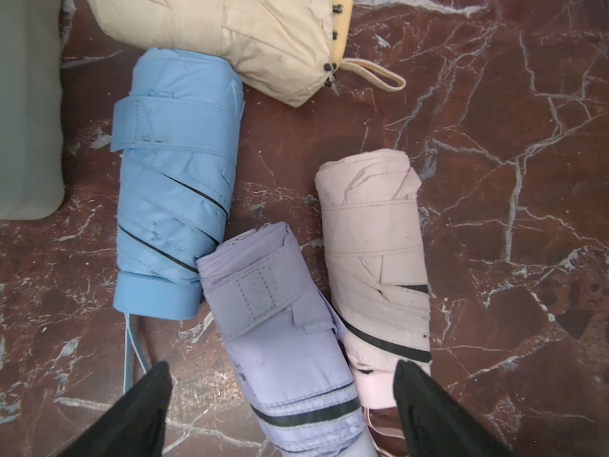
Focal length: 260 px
Operator check: the pink umbrella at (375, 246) left or right of TCP?
Answer: right
Quick one: in the hand's frame, is the pink umbrella up or down from the tool line, and how far?
Answer: up by 7 mm
Approach-axis distance from fingertips to the pink umbrella, please.
Answer: 75 mm
